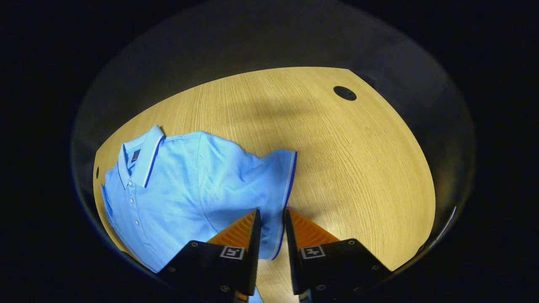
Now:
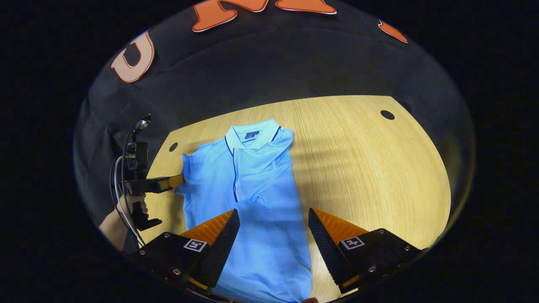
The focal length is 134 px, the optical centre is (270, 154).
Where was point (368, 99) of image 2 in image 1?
[314, 71]
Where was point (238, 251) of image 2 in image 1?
out of view
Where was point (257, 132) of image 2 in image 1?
[140, 151]
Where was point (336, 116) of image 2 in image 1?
[253, 102]
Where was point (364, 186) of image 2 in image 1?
hidden
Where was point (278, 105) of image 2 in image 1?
[174, 97]
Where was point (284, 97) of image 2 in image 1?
[182, 84]
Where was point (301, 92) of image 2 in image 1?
[204, 72]
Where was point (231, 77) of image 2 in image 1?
out of view
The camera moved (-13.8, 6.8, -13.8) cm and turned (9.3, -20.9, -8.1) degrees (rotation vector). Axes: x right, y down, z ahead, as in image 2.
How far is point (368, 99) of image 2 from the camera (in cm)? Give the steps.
Match in image 1: (314, 71)
Lens distortion: too large to triangulate
Estimated depth ~ 37.4 cm
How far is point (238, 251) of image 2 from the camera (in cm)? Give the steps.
Match in image 1: out of view, so can't triangulate
Estimated depth ~ 18.8 cm
